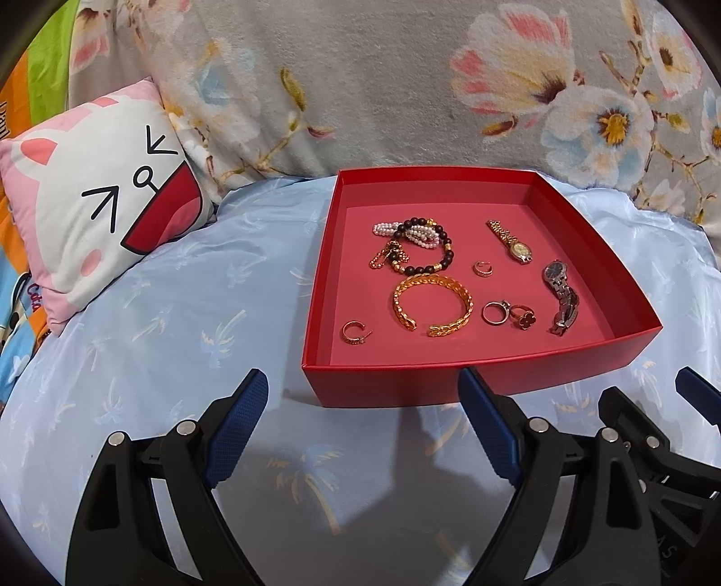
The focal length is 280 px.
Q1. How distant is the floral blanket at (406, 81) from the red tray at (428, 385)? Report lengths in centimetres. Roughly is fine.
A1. About 36 centimetres

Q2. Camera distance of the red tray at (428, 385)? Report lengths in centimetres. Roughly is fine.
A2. About 13 centimetres

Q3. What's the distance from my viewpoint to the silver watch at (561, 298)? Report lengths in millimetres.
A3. About 191 millimetres

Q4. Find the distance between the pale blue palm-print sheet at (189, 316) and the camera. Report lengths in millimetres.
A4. About 218 millimetres

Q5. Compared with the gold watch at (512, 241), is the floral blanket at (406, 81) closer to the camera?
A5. No

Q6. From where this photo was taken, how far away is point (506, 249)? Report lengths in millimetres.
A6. About 244 millimetres

